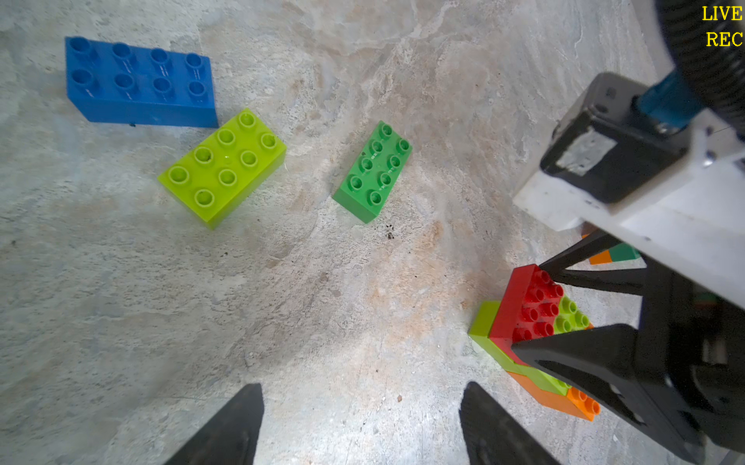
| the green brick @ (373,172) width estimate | 3 centimetres |
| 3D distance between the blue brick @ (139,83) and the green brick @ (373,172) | 13 centimetres |
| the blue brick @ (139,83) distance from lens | 13 centimetres |
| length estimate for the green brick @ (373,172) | 6 centimetres |
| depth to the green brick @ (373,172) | 18 centimetres |
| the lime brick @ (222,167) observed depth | 14 centimetres |
